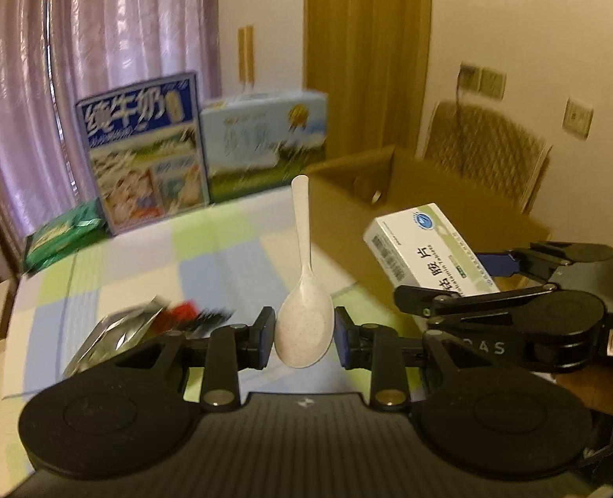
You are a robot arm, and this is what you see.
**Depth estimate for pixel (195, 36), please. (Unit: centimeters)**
The depth is 103.4 cm.

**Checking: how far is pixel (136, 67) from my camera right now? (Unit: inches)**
Somewhere near 38.7 in.

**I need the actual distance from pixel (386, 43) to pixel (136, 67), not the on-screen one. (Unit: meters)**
They're about 1.079 m apart.

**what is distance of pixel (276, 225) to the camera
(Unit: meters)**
Roughly 0.541 m.

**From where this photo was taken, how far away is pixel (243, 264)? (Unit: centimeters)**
It's roughly 45.9 cm from the lens.

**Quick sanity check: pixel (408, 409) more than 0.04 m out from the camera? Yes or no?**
Yes.

